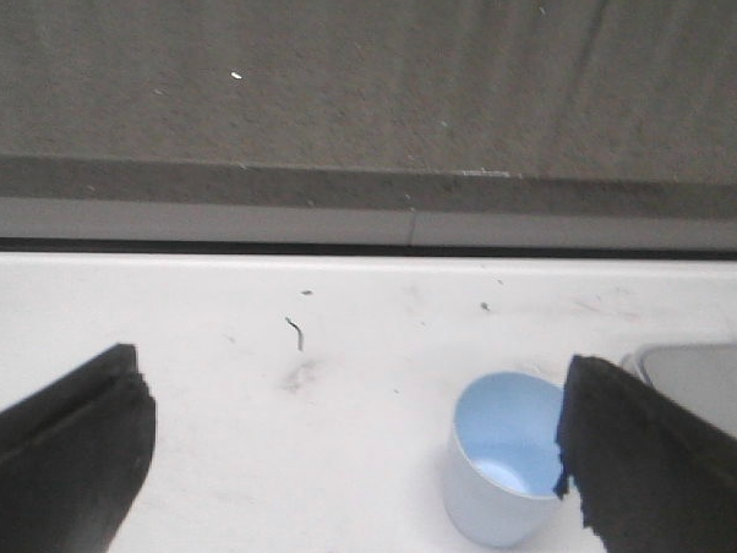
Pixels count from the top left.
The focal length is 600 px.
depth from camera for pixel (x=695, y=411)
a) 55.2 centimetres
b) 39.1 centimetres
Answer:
b
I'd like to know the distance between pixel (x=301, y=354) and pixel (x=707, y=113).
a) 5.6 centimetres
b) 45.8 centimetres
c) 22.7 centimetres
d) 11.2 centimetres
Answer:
b
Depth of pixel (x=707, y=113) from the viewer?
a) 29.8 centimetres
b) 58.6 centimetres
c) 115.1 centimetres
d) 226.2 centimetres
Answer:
b
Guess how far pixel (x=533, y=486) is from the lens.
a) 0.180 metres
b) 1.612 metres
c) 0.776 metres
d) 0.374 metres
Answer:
d
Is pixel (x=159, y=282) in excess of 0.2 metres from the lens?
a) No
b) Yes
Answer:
b
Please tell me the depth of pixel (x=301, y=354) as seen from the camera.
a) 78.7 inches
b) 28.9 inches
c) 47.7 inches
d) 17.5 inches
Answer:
d
